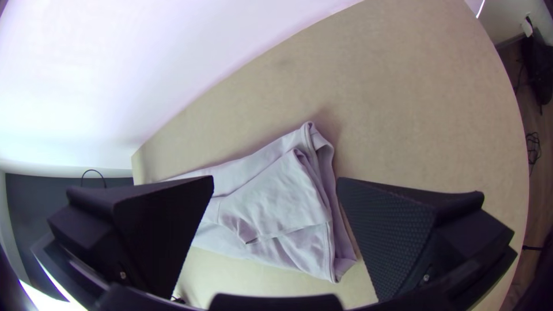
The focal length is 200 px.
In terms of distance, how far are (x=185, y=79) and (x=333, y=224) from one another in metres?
0.379

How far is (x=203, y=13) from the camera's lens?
0.234 m

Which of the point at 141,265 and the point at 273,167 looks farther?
the point at 273,167

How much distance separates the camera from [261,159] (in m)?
0.285

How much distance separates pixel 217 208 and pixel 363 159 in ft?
0.840

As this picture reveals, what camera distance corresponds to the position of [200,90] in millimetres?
415

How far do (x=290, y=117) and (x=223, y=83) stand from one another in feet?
0.563

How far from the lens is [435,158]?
169 millimetres

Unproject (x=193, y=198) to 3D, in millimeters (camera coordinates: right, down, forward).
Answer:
(-37, 31, 81)

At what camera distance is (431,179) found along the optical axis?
0.169 meters

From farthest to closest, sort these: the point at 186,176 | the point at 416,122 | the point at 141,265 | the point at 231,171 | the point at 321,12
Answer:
the point at 186,176
the point at 231,171
the point at 321,12
the point at 416,122
the point at 141,265

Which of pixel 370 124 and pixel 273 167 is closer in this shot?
pixel 370 124

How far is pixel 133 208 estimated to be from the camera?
0.152 feet

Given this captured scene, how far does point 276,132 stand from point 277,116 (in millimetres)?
24

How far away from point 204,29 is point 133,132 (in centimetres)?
49.7

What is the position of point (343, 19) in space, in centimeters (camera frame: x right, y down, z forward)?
(9.8, -16.2, 24.2)

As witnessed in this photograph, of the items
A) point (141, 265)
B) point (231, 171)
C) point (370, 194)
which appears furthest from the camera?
point (231, 171)

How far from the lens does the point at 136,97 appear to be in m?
0.378

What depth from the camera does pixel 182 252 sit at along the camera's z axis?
68 millimetres

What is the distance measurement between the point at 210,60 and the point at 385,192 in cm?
35.4

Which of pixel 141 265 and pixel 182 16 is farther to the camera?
pixel 182 16

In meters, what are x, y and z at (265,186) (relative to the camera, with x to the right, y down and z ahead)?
(-0.014, 0.078, 0.274)

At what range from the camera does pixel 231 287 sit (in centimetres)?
34.0
